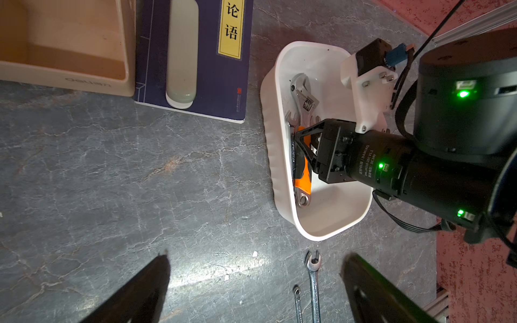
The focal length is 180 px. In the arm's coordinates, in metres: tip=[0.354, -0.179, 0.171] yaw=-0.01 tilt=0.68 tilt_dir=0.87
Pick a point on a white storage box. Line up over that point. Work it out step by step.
White storage box: at (338, 207)
Spot straight below the gripper: (200, 205)
Error right in the image ≈ 0.223 m
Error up in the image ≈ -0.018 m
Image right, in the arm's axes = (cos(yaw), sin(yaw)) = (cos(-0.01), sin(-0.01)) = (1.000, -0.010)
Image up, in the arm's axes = (-sin(yaw), cos(yaw)) = (0.010, 1.000)
Move = error right · image right + error up · image up = 0.223 · (1.000, -0.010) + (-0.018) · (0.010, 1.000) = (0.223, -0.020) m
Goal = tip + move = (0.354, -0.179) + (0.223, -0.020) = (0.577, -0.199) m
Distance to move = √(0.223² + (-0.020)²) = 0.224 m
Lined up already (within 0.02 m)? 0.224 ≥ 0.02, so no
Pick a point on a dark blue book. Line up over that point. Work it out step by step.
Dark blue book: at (225, 17)
Spot straight below the gripper: (200, 205)
Error right in the image ≈ 0.026 m
Error up in the image ≈ 0.236 m
Image right, in the arm's axes = (cos(yaw), sin(yaw)) = (cos(-0.01), sin(-0.01)) = (1.000, -0.010)
Image up, in the arm's axes = (-sin(yaw), cos(yaw)) = (0.010, 1.000)
Move = error right · image right + error up · image up = 0.026 · (1.000, -0.010) + 0.236 · (0.010, 1.000) = (0.028, 0.236) m
Goal = tip + move = (0.354, -0.179) + (0.028, 0.236) = (0.382, 0.057) m
Distance to move = √(0.028² + 0.236²) = 0.238 m
Lined up already (within 0.02 m)? 0.238 ≥ 0.02, so no
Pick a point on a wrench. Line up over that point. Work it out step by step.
Wrench: at (313, 264)
Spot straight below the gripper: (200, 205)
Error right in the image ≈ 0.189 m
Error up in the image ≈ -0.110 m
Image right, in the arm's axes = (cos(yaw), sin(yaw)) = (cos(-0.01), sin(-0.01)) = (1.000, -0.010)
Image up, in the arm's axes = (-sin(yaw), cos(yaw)) = (0.010, 1.000)
Move = error right · image right + error up · image up = 0.189 · (1.000, -0.010) + (-0.110) · (0.010, 1.000) = (0.188, -0.112) m
Goal = tip + move = (0.354, -0.179) + (0.188, -0.112) = (0.542, -0.291) m
Distance to move = √(0.188² + (-0.112)²) = 0.219 m
Lined up already (within 0.02 m)? 0.219 ≥ 0.02, so no
